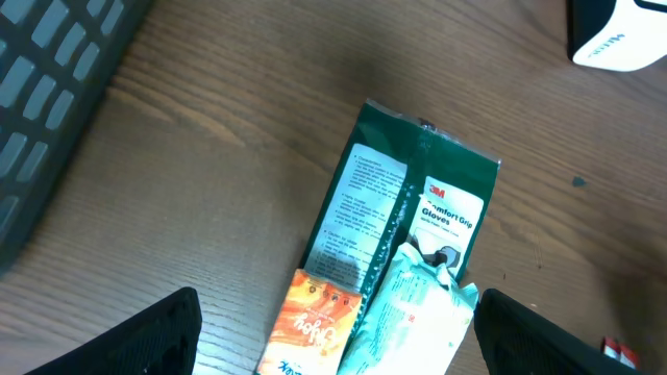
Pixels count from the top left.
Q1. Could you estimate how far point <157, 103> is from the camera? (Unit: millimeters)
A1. 273 mm

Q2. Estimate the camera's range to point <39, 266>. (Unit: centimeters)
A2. 24.4 cm

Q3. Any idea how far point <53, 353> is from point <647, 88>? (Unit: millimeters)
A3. 601 mm

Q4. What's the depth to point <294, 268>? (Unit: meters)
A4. 0.275 m

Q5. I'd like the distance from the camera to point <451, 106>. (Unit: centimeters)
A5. 32.0 cm

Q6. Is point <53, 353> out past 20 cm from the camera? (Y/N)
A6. Y

